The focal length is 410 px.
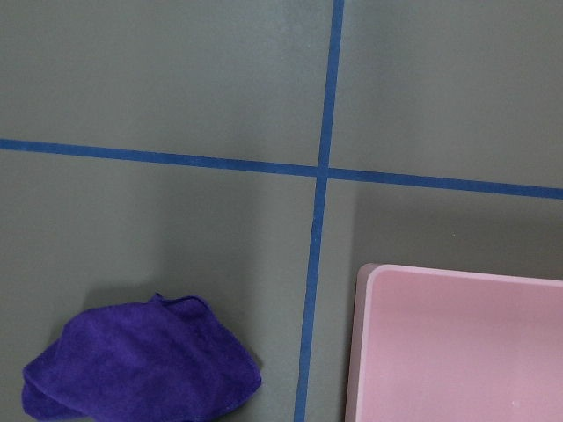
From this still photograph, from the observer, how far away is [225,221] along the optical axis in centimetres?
38.2

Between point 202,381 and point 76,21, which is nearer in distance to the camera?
point 202,381

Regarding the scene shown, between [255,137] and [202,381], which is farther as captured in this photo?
[255,137]

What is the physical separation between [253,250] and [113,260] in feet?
0.438

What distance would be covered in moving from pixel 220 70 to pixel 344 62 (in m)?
0.117

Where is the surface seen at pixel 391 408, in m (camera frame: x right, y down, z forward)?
(0.098, 0.180, 0.367)

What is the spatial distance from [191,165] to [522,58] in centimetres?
32.3

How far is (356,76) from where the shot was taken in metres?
0.380

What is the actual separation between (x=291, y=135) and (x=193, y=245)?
0.454ft

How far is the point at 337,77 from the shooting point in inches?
15.00

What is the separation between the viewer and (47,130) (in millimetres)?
391

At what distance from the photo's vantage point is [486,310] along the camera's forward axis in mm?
365

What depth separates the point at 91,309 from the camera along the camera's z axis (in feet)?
1.164

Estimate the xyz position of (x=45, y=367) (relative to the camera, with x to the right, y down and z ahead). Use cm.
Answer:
(-19.4, 12.9, 33.1)

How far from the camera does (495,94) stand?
1.228 feet

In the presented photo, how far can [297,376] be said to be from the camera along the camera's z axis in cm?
37.7

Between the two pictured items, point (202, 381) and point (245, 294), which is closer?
point (202, 381)

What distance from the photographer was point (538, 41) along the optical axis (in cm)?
37.3

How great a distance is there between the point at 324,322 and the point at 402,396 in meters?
0.096

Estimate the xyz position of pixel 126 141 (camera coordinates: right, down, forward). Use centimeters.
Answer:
(-14.9, -6.5, 38.8)

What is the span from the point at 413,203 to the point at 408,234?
29mm
